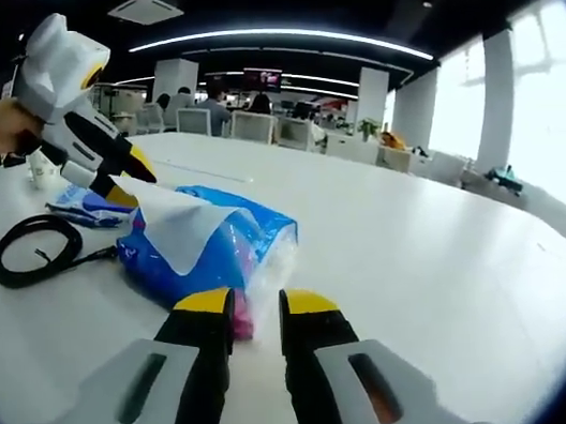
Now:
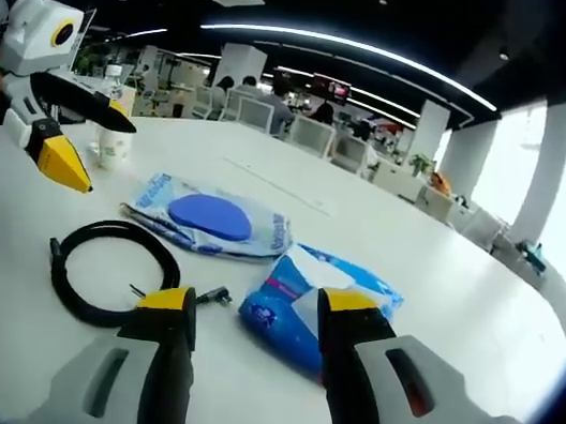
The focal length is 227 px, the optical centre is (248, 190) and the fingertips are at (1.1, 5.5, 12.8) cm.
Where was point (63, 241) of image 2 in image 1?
[2, 239]
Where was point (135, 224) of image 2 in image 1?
[53, 215]
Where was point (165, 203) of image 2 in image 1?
[80, 198]
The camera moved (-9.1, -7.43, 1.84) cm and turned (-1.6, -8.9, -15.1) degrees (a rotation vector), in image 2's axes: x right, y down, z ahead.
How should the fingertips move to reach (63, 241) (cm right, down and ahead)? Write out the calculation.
In image 1: (2, 239)
Lens distortion: too large to triangulate
Depth ≈ 16.8 cm
Right of the camera ≈ -18.8 cm
Down from the camera ≈ 5.2 cm
Offset = (right, down, depth) - fingertips = (-18.8, 5.2, 16.8) - (1.1, 5.5, 12.8) = (-19.9, -0.3, 4.0) cm
Is that point where the fingertips would close? no
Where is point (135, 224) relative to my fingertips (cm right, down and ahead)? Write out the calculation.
In image 1: (53, 215)
Lens distortion: too large to triangulate
Depth ≈ 22.9 cm
Right of the camera ≈ -12.7 cm
Down from the camera ≈ 3.8 cm
Offset = (right, down, depth) - fingertips = (-12.7, 3.8, 22.9) - (1.1, 5.5, 12.8) = (-13.8, -1.7, 10.1) cm
Is that point where the fingertips would close? no
